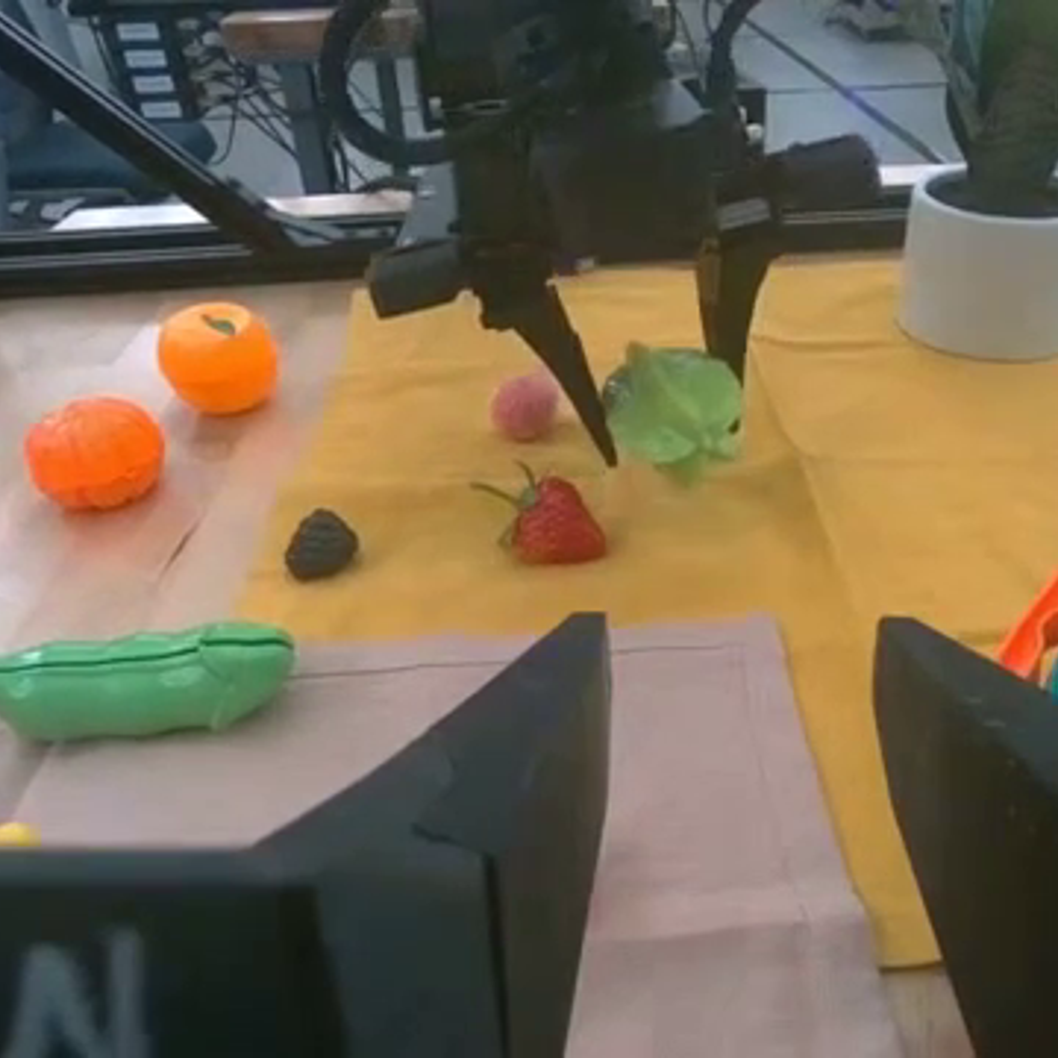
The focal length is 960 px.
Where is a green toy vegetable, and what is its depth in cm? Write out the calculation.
Position in the image: (139, 686)
Edges: (122, 640), (132, 736)
Apparent size = sqrt((132 - 122)**2 + (736 - 640)**2) = 97 px
Actual size ~ 2.9 cm
Distance = focal length * actual size / apparent size = 960 * 2.9 / 97 = 28.7 cm
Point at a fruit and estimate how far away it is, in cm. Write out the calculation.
Position in the image: (218, 354)
Edges: (218, 304), (218, 412)
Apparent size = 412 - 304 = 108 px
Actual size ~ 5.1 cm
Distance = focal length * actual size / apparent size = 960 * 5.1 / 108 = 45.3 cm
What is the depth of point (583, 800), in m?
0.096
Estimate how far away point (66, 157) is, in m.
1.998
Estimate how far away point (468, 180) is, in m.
0.326
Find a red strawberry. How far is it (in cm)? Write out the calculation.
Position in the image: (556, 539)
Edges: (526, 479), (565, 561)
Apparent size = sqrt((565 - 526)**2 + (561 - 479)**2) = 91 px
Actual size ~ 3.4 cm
Distance = focal length * actual size / apparent size = 960 * 3.4 / 91 = 35.9 cm
